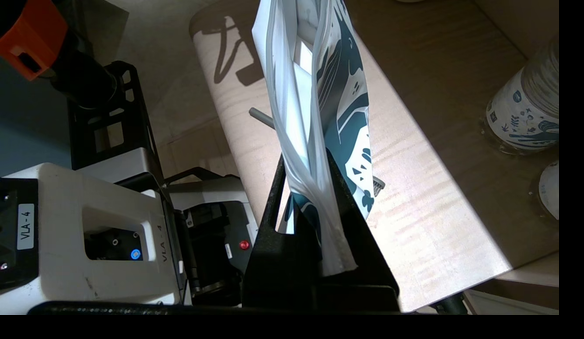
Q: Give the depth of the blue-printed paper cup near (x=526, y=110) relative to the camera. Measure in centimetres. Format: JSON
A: {"result_cm": 23.5}
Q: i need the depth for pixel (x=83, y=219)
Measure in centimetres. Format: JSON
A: {"result_cm": 34.1}
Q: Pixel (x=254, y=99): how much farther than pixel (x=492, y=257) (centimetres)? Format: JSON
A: {"result_cm": 10.3}
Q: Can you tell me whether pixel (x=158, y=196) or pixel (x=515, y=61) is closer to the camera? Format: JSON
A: {"result": "pixel (x=515, y=61)"}
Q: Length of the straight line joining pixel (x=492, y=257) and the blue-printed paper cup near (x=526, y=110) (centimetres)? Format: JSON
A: {"result_cm": 13.3}
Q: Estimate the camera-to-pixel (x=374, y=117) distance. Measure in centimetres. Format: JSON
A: {"result_cm": 33.0}
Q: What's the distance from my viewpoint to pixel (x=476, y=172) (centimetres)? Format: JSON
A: {"result_cm": 28.8}
